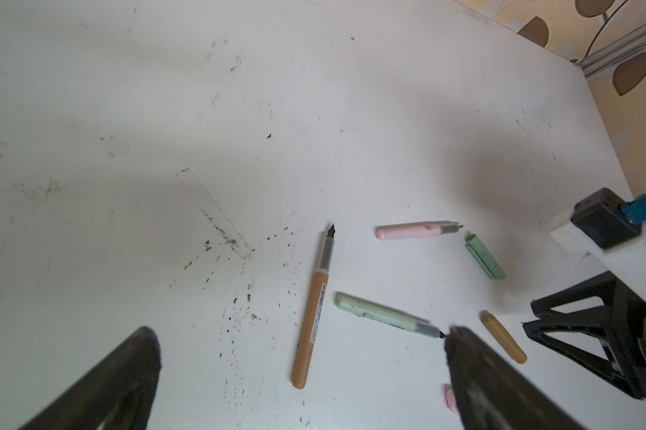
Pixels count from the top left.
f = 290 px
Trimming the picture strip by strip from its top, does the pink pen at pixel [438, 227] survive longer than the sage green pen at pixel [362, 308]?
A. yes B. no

B

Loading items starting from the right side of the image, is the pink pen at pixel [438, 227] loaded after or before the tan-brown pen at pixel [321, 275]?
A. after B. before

B

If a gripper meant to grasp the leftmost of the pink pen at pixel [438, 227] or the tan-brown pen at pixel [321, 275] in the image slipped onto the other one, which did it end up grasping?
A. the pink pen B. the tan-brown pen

A

